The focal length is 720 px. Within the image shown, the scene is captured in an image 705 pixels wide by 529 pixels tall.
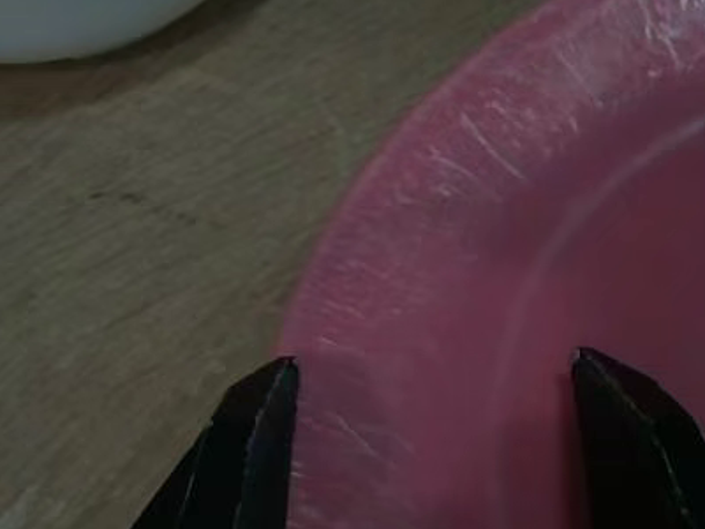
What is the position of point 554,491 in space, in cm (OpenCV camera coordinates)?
(2.9, 3.2, 10.0)

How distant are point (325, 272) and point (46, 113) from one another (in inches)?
5.15

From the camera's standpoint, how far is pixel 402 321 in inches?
4.51

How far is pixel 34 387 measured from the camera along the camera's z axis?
0.143 m

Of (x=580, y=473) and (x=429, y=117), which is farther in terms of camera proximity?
(x=429, y=117)

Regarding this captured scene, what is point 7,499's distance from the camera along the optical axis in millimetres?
128

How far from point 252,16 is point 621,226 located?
0.153 meters

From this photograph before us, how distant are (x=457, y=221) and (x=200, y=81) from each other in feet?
0.378

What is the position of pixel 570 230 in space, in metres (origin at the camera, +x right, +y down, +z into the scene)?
(0.039, -0.006, 0.126)

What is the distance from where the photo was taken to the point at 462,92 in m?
0.134

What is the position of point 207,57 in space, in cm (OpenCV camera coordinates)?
(-4.4, -6.3, 22.0)

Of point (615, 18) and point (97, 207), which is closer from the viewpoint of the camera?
point (615, 18)

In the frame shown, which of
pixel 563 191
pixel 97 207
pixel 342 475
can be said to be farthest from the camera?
pixel 97 207

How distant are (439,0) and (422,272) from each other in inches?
5.25

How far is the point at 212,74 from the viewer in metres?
0.213

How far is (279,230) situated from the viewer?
16.4cm

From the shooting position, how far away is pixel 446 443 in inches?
4.09

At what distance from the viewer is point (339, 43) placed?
0.707 ft

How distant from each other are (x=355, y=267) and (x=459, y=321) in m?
0.019

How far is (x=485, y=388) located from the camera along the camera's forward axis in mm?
110

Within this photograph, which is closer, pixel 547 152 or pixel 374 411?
pixel 374 411

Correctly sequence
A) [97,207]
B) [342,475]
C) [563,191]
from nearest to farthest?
1. [342,475]
2. [563,191]
3. [97,207]
